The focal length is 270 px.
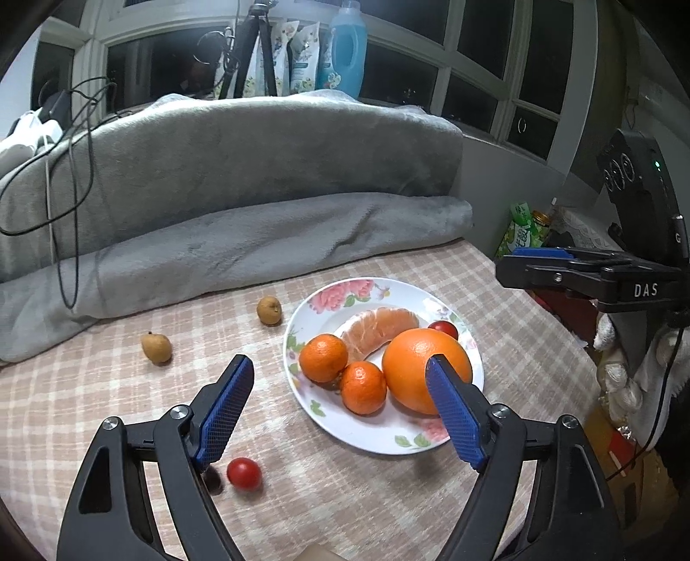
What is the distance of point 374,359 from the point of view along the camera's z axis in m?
0.24

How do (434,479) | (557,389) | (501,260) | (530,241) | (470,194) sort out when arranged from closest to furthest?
(501,260) → (434,479) → (557,389) → (470,194) → (530,241)

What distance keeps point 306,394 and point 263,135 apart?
254 mm

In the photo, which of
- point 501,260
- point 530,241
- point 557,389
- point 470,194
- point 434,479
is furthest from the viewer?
point 530,241

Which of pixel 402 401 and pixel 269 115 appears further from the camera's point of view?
pixel 269 115

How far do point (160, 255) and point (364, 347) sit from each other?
0.728 feet

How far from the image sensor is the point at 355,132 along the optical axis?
290mm

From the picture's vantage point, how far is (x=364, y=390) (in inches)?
6.93

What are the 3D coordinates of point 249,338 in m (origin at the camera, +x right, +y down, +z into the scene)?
(-0.086, 0.049, 0.241)

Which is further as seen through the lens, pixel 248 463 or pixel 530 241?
pixel 530 241

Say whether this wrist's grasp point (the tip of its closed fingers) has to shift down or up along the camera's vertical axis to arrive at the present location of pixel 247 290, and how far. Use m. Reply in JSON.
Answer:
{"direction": "up", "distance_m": 0.031}

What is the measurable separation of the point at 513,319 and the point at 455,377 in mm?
286

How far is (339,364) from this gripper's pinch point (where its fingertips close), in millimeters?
56

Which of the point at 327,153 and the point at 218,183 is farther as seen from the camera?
the point at 327,153

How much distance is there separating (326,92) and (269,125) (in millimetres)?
138

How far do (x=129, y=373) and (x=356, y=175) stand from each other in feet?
1.16

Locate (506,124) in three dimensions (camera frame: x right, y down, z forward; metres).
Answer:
(1.204, -1.166, 1.355)

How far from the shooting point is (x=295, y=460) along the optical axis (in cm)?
16.5

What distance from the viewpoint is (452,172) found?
1.332ft

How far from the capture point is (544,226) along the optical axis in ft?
1.96

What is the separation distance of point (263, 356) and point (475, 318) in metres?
0.25

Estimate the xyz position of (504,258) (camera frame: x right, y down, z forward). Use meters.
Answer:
(0.093, -0.016, 0.128)

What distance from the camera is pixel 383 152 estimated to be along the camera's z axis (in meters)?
0.33

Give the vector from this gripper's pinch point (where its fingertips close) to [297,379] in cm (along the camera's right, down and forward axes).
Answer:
(-3.0, 3.3, 5.4)

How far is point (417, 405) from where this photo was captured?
0.17m

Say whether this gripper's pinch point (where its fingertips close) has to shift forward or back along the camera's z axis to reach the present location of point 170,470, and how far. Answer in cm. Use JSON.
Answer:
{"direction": "back", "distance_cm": 8.3}

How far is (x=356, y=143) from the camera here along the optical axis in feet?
0.99
